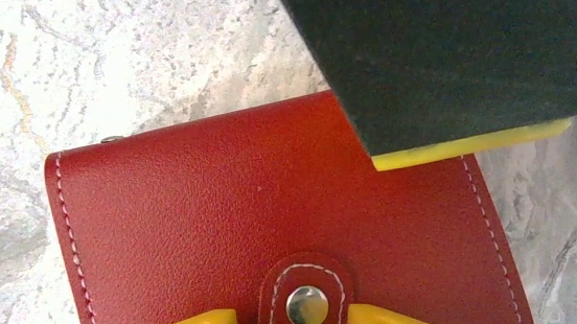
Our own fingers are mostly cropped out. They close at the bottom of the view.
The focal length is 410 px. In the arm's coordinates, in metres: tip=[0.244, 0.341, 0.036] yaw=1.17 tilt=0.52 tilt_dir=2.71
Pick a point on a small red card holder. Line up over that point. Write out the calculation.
Small red card holder: pixel (238, 209)
Where the gripper would land: (292, 322)
Error right in the picture ~ -0.012 m
Error up in the picture ~ 0.026 m
Picture right, in the arm's axes = (cos(yaw), sin(yaw)) = (cos(1.17), sin(1.17)) = (0.390, 0.921)
Picture up, in the arm's axes = (-sin(yaw), cos(yaw)) = (-0.921, 0.390)
Move = error right * picture right + error up * picture up = -0.012 * (0.390, 0.921) + 0.026 * (-0.921, 0.390) = (-0.029, -0.001) m
Target = tip + move = (0.244, 0.341) + (-0.029, -0.001) = (0.215, 0.340) m
Distance to move = sqrt((-0.029)**2 + (-0.001)**2) = 0.029 m
Lined up to begin with (within 0.02 m)? 0.029 >= 0.02, so no
